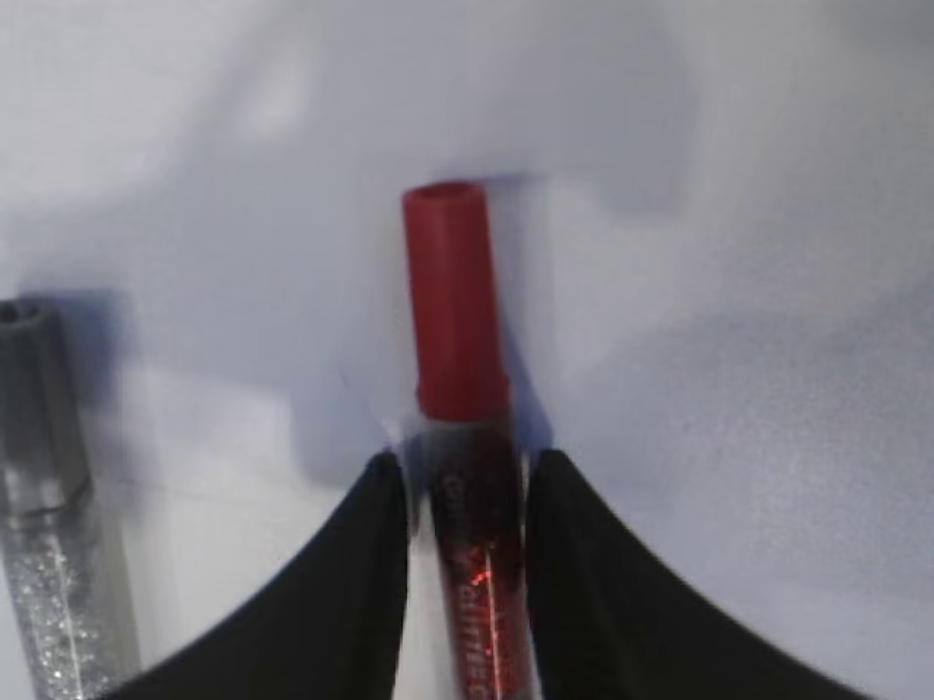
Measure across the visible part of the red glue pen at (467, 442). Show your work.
Real span ≈ 1.4 cm
Opposite edges: (422, 449), (511, 437)
Span in pixels = √((511 - 422)² + (449 - 437)²) = 90 px
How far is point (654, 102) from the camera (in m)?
0.10
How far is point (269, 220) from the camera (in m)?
0.10
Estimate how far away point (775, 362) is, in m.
0.11
